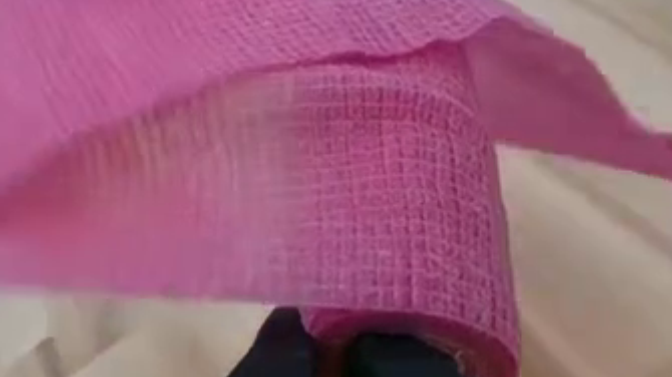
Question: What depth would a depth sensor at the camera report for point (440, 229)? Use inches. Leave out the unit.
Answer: 4

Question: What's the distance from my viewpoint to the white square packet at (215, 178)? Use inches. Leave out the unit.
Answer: not visible

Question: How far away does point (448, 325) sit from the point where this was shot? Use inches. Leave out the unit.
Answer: 3

